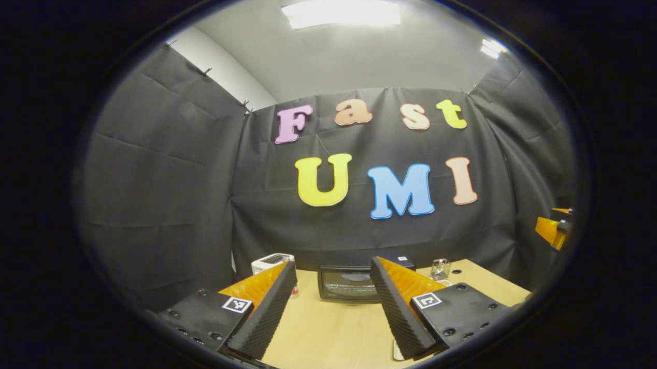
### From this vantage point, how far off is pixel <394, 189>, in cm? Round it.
88 centimetres.

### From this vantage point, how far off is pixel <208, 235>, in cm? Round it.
76 centimetres.

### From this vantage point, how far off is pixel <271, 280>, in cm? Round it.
10 centimetres.

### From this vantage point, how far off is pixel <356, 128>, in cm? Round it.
104 centimetres.

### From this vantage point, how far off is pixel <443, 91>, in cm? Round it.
97 centimetres.

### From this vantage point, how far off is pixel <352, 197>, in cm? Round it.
92 centimetres.

